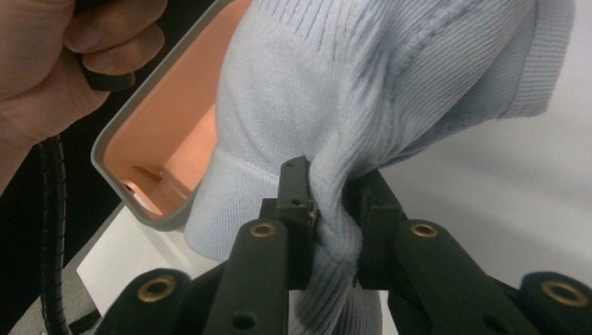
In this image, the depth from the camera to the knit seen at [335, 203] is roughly 8 cm.
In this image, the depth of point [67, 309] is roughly 123 cm.
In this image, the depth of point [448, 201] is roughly 23 cm.
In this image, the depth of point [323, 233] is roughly 8 cm.
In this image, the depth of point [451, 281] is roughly 6 cm.
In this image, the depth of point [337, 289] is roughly 8 cm.
